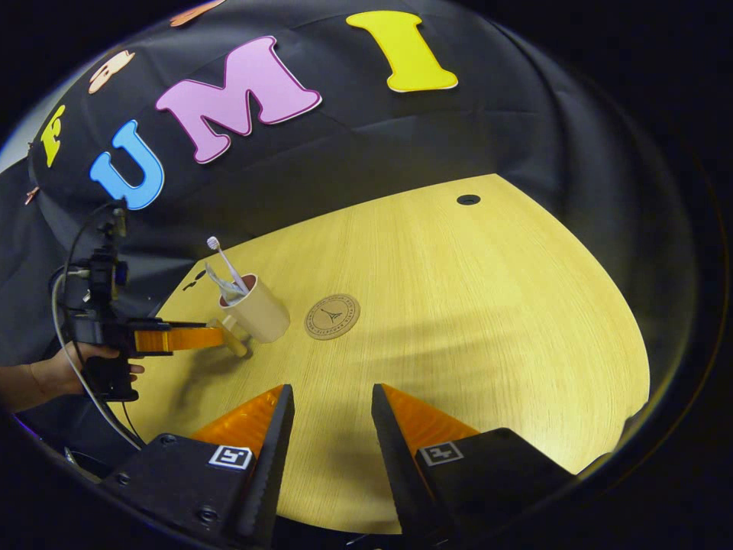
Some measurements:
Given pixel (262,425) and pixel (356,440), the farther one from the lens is pixel (356,440).
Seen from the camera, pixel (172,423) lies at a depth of 0.25 m.
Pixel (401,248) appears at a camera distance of 0.43 m.
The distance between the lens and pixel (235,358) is 0.34 m.
